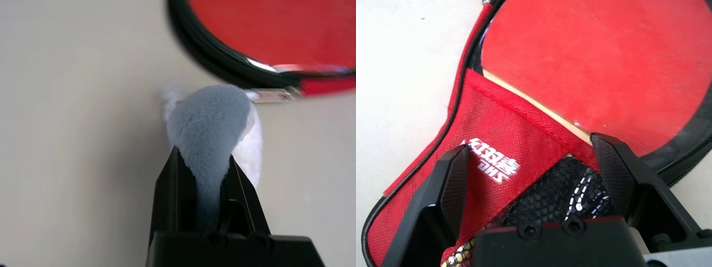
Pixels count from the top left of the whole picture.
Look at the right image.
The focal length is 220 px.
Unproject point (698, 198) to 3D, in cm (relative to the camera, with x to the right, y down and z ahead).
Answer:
(10.7, 4.2, 13.8)

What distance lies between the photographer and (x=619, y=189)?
0.095 m

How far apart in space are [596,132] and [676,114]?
60 millimetres

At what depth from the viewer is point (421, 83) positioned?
16.7 cm

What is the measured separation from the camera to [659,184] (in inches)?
3.08

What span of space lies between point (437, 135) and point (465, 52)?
6.4 cm

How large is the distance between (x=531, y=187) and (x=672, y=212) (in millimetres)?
75

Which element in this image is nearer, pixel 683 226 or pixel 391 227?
pixel 683 226

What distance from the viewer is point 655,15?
0.155 meters

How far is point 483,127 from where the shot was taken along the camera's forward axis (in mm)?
134

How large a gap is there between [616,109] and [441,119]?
0.401ft

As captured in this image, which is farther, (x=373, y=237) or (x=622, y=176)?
(x=373, y=237)

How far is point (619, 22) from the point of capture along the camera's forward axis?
0.517 feet

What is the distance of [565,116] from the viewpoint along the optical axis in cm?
14.2

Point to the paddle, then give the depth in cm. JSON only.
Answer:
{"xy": [596, 66], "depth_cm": 15.2}

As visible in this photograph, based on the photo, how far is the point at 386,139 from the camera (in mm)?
156

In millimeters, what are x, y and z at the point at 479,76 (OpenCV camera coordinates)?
(-35, -38, 148)

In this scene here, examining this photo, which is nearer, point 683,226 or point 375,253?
point 683,226
